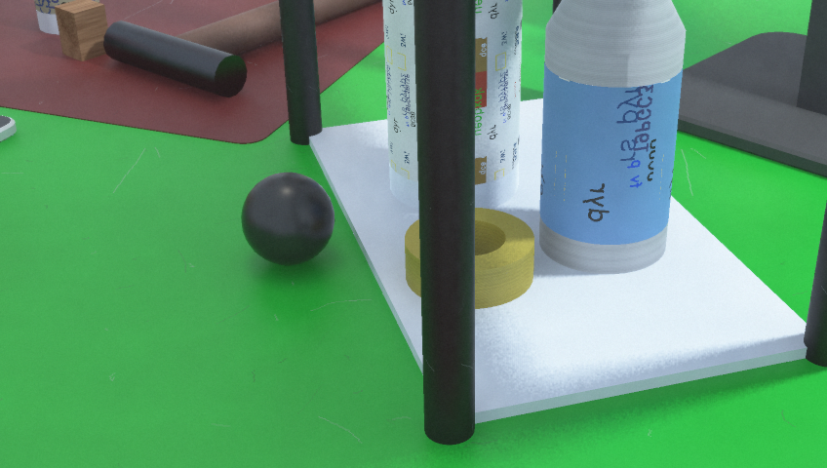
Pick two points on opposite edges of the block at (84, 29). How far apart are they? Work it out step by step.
Real span ≈ 3.2 cm
Edges: (60, 34), (107, 25)
Apparent span = √((107 − 60)² + (34 − 25)²) = 48 px
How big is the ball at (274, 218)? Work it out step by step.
Real span ≈ 4.2 cm
Edges: (241, 218), (334, 218)
Apparent span = 334 − 241 = 93 px
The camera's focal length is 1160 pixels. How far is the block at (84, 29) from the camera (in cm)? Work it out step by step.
Depth = focal length × real span ÷ apparent span = 1160 × 3.2 ÷ 48 = 77.3 cm
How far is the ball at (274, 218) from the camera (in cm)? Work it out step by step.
Depth = focal length × real span ÷ apparent span = 1160 × 4.2 ÷ 93 = 52.4 cm
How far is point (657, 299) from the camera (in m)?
0.495
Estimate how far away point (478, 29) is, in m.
0.524
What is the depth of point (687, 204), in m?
0.581
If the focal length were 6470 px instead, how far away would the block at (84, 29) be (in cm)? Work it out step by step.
Depth = focal length × real span ÷ apparent span = 6470 × 3.2 ÷ 48 = 431.3 cm
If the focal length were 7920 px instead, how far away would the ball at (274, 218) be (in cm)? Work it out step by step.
Depth = focal length × real span ÷ apparent span = 7920 × 4.2 ÷ 93 = 357.7 cm
